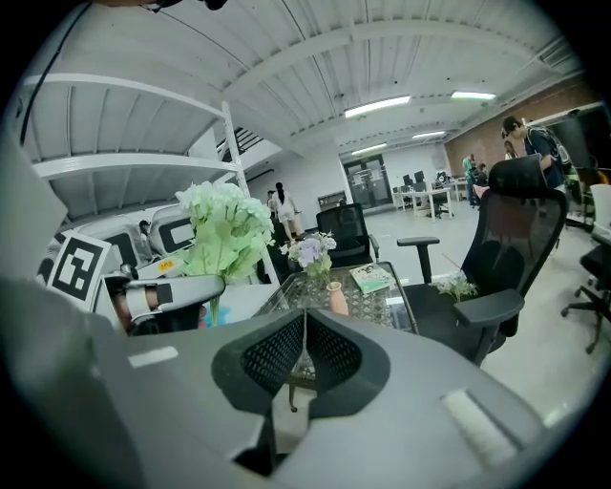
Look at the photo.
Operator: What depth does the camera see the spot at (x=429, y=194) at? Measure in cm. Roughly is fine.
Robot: 266 cm
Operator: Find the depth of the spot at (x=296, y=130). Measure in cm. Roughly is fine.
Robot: 287 cm
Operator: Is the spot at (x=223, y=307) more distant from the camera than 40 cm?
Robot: Yes
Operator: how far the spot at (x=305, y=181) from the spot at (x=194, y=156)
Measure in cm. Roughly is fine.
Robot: 357 cm
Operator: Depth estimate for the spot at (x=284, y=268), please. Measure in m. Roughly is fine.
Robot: 1.36 m
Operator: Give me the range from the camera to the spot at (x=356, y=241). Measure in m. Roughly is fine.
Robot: 1.35 m
